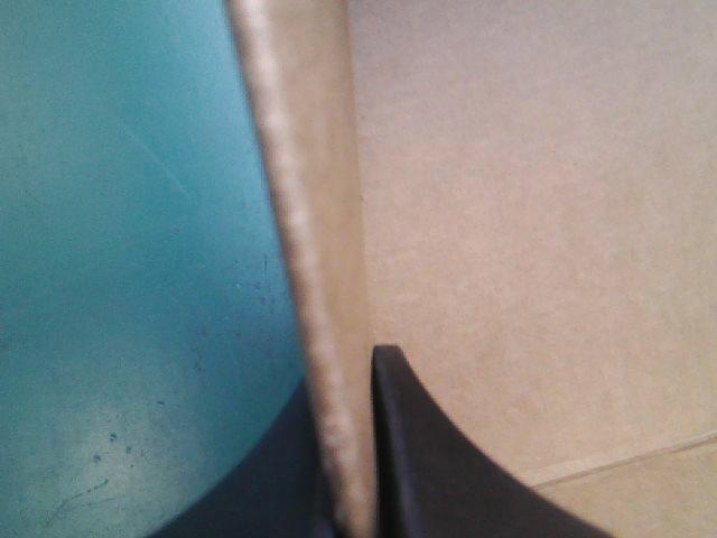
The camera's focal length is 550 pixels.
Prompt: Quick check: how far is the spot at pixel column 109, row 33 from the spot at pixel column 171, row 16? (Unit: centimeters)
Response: 3.6

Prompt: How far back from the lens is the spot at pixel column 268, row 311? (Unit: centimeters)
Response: 29.6

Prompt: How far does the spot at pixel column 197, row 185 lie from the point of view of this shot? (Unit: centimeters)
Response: 30.4

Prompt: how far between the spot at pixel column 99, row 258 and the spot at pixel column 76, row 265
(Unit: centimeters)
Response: 1.2

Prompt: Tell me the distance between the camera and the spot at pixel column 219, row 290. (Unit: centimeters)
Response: 29.6

